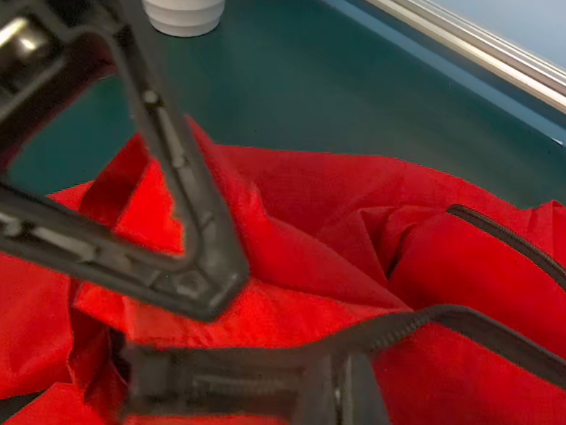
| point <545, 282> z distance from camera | 31.8 cm |
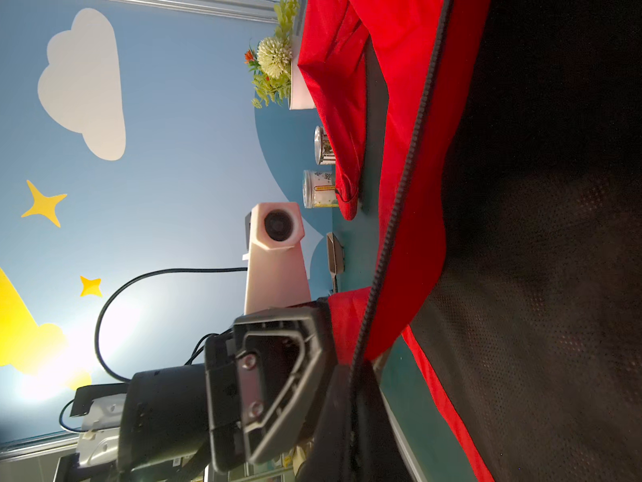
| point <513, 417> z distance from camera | 18.1 cm |
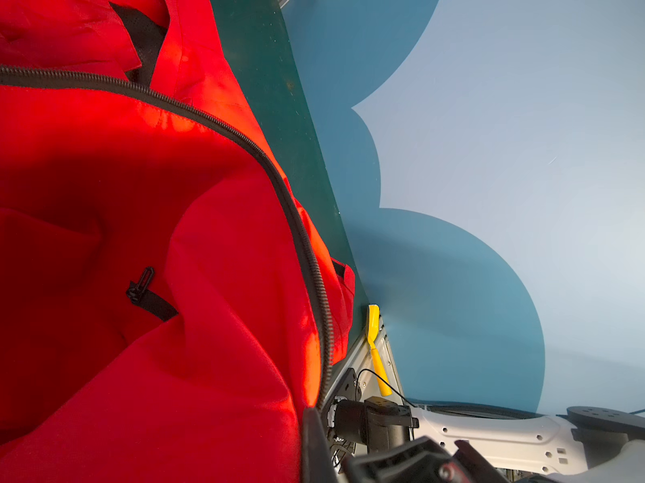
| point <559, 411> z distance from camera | 63.9 cm |
